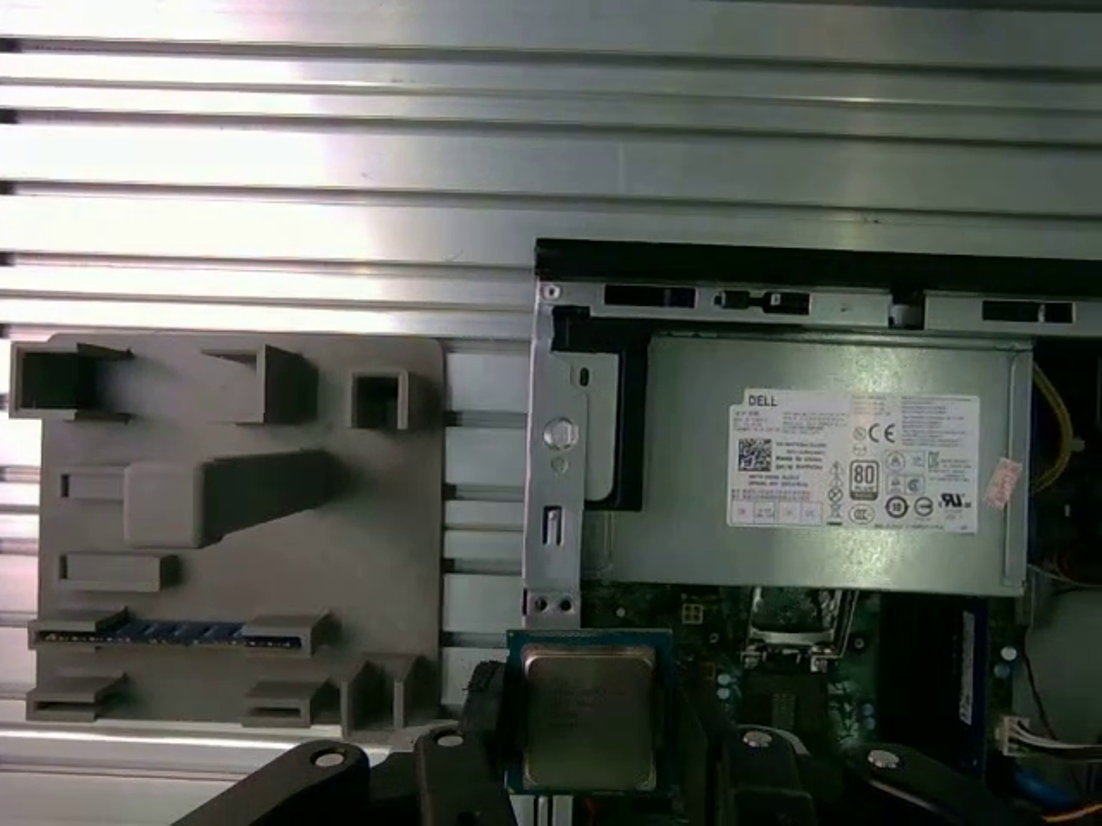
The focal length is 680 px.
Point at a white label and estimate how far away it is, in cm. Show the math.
Position in the image: (820, 460)
Edge pixels: (728, 457), (976, 464)
Size in the image = √((976 − 728)² + (464 − 457)²) = 248 px
True size ≈ 7.7 cm
Depth = focal length × true size ÷ size in the image = 680 × 7.7 ÷ 248 = 21.1 cm
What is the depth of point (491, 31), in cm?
37.2
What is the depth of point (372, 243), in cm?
37.2
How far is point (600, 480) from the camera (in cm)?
19.9
